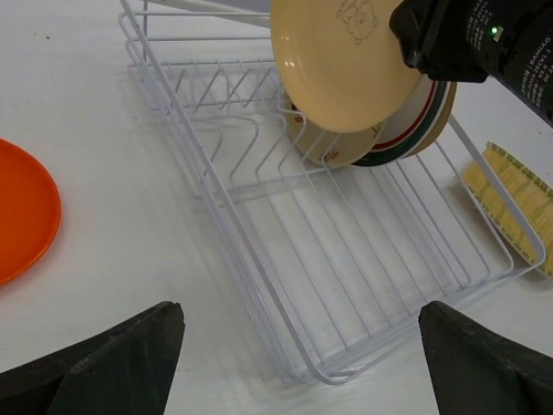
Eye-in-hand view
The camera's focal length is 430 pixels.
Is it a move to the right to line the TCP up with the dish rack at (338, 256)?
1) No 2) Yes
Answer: 2)
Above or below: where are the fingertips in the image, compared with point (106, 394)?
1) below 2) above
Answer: 2)
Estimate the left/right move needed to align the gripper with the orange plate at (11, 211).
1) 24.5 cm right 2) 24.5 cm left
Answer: 2)
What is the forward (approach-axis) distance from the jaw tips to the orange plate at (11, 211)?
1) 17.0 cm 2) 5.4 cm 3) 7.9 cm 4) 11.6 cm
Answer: 1)
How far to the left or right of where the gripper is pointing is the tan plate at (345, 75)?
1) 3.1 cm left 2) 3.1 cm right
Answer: 2)
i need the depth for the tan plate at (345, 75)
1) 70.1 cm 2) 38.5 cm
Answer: 2)
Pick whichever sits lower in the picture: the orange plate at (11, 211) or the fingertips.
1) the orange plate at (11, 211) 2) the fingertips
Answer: 2)
